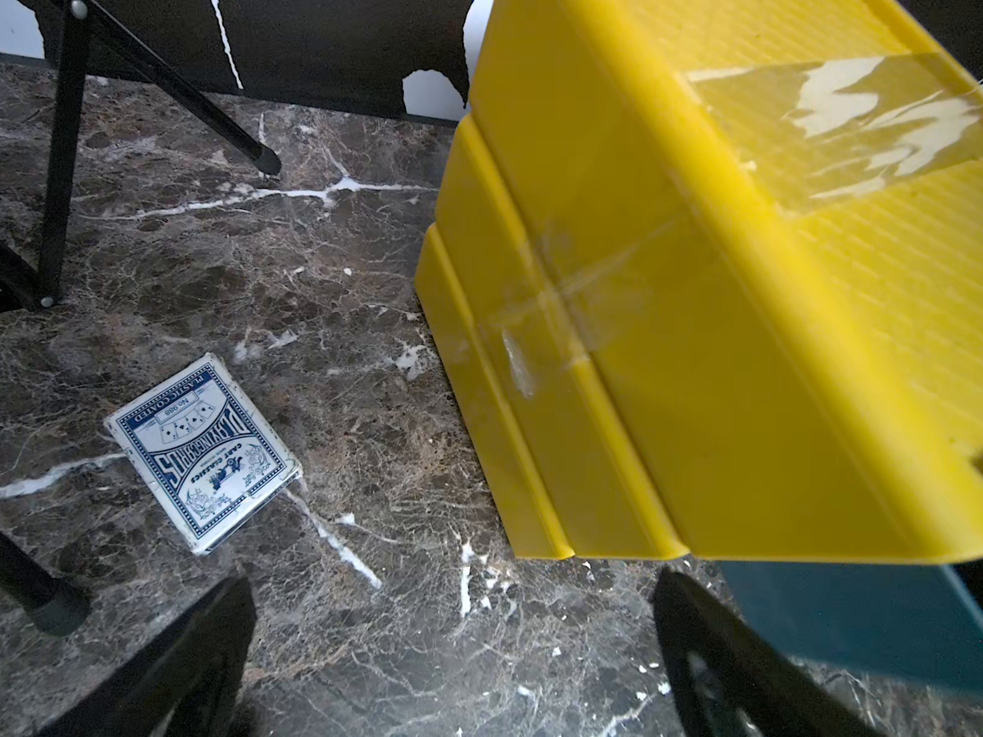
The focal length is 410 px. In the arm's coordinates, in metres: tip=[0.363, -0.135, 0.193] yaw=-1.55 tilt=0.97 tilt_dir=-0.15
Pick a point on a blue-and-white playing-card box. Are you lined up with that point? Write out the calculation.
Blue-and-white playing-card box: pixel (214, 462)
Where the gripper would land, going straight down: (377, 588)
Offset right in the picture ~ -0.100 m
Offset up in the picture ~ 0.061 m
Picture right, in the arm's axes = (cos(yaw), sin(yaw)) = (cos(-1.55), sin(-1.55)) = (0.021, -1.000)
Picture up, in the arm's axes = (-sin(yaw), cos(yaw)) = (1.000, 0.021)
Move = offset right * picture right + offset up * picture up = -0.100 * (0.021, -1.000) + 0.061 * (1.000, 0.021) = (0.059, 0.101) m
Target = tip + move = (0.363, -0.135) + (0.059, 0.101) = (0.422, -0.034) m
Distance to move = sqrt(0.059**2 + 0.101**2) = 0.117 m
Lined up (within 0.02 m)? 0.117 >= 0.02, so no
